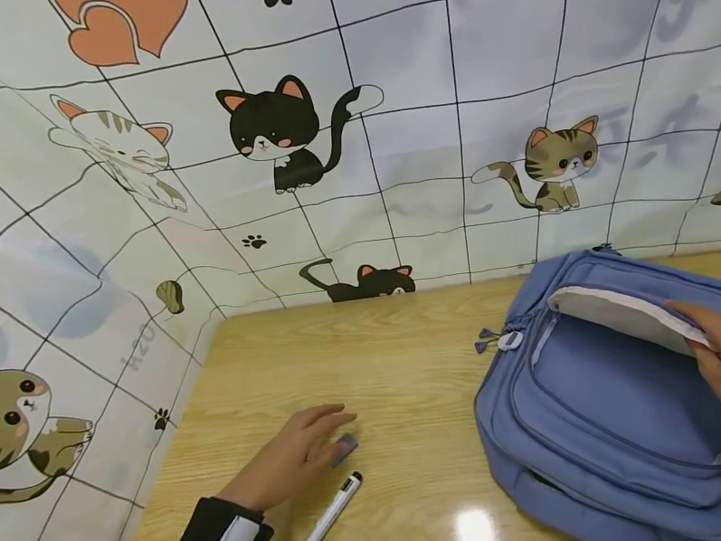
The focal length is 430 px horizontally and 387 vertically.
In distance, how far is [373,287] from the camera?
2.633 feet

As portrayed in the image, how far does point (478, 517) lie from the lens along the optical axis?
0.481m

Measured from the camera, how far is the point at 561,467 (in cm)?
43.9

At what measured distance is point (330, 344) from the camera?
2.502ft

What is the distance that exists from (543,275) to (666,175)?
243mm

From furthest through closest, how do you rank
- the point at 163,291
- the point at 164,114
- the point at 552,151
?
1. the point at 163,291
2. the point at 552,151
3. the point at 164,114

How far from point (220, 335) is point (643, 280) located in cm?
72.3

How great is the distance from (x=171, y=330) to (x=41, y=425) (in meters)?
0.234

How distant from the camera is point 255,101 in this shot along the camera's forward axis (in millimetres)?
481

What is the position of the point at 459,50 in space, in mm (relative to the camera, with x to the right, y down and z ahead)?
(108, -270, 456)

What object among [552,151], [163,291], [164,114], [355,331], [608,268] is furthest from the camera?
[355,331]

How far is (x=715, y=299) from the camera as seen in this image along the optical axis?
54.0cm

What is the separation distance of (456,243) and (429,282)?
111 millimetres

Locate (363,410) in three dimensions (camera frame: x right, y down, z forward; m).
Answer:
(0.005, 0.228, 0.642)

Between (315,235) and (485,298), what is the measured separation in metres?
0.321

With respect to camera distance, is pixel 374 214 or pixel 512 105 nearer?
pixel 512 105

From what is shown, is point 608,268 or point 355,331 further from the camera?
point 355,331

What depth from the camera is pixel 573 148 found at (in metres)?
0.565

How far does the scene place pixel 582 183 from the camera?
0.615 meters

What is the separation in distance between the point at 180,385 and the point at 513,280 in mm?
586

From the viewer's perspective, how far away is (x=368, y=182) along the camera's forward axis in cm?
58.9

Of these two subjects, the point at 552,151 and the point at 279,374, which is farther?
the point at 279,374

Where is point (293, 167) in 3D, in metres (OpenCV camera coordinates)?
(-0.086, -0.149, 0.564)
